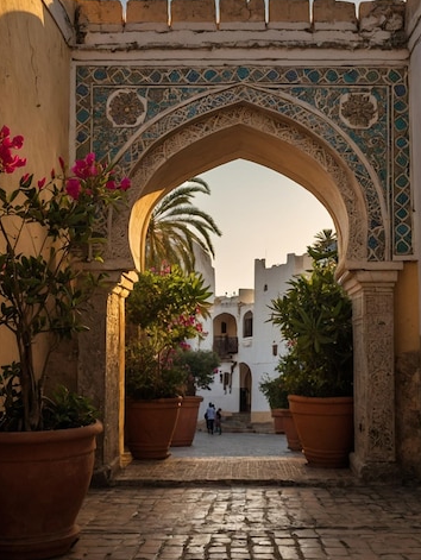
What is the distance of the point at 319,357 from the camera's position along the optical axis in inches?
353

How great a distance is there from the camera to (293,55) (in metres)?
8.25

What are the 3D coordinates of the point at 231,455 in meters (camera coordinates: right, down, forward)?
(0.25, 2.11, 10.23)

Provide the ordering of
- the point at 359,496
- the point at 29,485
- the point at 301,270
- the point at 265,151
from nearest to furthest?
1. the point at 29,485
2. the point at 359,496
3. the point at 265,151
4. the point at 301,270

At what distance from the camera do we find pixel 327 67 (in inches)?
324

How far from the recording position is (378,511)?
257 inches

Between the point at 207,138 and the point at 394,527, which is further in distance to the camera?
the point at 207,138

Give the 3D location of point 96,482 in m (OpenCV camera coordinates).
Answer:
(-1.02, 1.81, 7.67)

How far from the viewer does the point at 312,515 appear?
6417 mm

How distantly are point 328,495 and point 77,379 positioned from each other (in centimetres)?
248

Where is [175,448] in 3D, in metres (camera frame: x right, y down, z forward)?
(-0.47, 2.28, 11.53)

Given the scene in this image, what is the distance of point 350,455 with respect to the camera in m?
8.46

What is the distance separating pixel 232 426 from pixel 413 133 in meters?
24.8

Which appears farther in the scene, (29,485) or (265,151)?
(265,151)

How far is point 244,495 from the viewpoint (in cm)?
725

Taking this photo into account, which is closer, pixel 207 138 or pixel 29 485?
pixel 29 485

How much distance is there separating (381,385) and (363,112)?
2.63m

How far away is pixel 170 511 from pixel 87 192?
8.50 feet

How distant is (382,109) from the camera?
26.8 feet

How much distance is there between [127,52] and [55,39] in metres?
0.86

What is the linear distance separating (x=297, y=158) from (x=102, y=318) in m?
2.61

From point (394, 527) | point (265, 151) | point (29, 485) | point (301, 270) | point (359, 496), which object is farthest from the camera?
point (301, 270)

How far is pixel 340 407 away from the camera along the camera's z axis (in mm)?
8585
